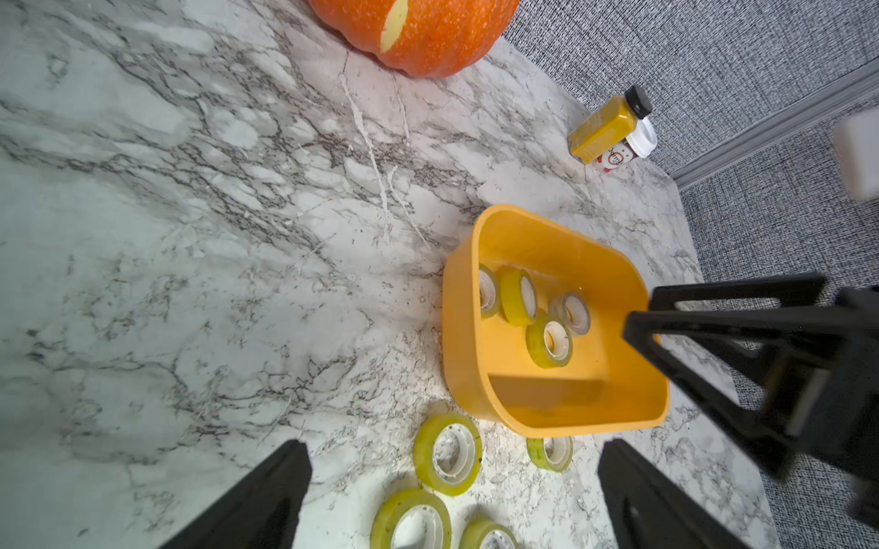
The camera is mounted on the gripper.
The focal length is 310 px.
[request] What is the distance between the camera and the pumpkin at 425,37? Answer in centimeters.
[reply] ~24.4 cm.
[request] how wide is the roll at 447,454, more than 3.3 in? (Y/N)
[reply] N.
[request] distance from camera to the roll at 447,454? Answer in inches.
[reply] ~8.7 in.
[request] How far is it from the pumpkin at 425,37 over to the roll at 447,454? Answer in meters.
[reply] ~0.299 m.
